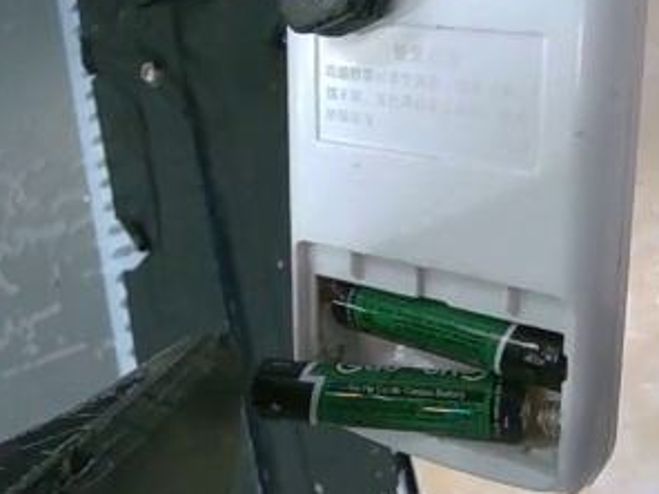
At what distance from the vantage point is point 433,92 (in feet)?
0.426

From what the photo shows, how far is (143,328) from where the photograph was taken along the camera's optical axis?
0.427 metres

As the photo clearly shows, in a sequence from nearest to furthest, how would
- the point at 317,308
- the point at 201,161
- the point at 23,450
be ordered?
1. the point at 23,450
2. the point at 317,308
3. the point at 201,161

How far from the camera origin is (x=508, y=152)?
0.125 metres

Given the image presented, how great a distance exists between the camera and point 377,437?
0.515 ft

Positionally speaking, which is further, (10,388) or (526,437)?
(10,388)

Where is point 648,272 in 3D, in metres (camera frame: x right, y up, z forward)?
(0.105, -0.009, 0.304)

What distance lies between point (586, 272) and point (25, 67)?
410 mm

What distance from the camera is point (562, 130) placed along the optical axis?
11.9 cm

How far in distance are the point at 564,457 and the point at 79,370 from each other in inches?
13.74

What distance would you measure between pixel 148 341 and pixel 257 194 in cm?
8.2

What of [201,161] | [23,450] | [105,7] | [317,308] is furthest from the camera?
[105,7]

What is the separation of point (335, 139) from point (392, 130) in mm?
11

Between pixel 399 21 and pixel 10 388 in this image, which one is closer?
pixel 399 21

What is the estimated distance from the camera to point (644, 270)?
30.5 centimetres

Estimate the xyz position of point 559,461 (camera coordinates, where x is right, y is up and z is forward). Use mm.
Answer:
(33, -30, 134)

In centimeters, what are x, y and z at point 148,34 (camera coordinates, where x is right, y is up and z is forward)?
(-7.7, 9.3, 43.5)

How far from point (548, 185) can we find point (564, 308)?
0.017 metres

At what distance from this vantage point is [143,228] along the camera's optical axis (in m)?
0.430

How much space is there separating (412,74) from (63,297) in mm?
355

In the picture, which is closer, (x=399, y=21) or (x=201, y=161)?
(x=399, y=21)

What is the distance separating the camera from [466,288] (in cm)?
13.8

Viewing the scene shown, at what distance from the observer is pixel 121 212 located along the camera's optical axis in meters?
0.440
